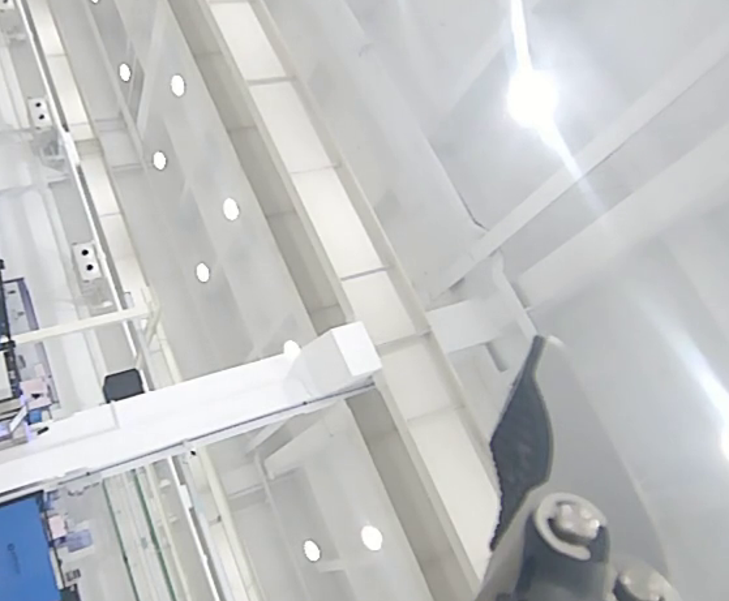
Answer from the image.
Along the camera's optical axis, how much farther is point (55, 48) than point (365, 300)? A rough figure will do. 203 cm
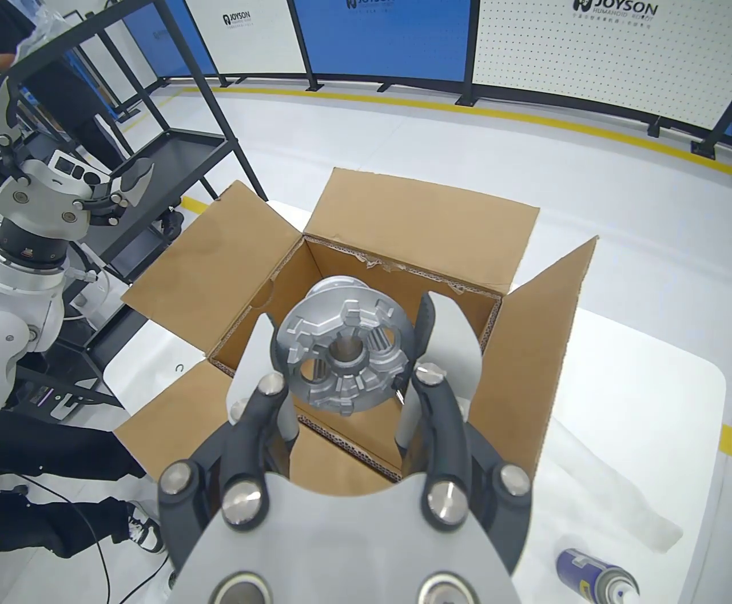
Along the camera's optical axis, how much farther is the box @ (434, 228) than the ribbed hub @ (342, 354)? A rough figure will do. 25 cm
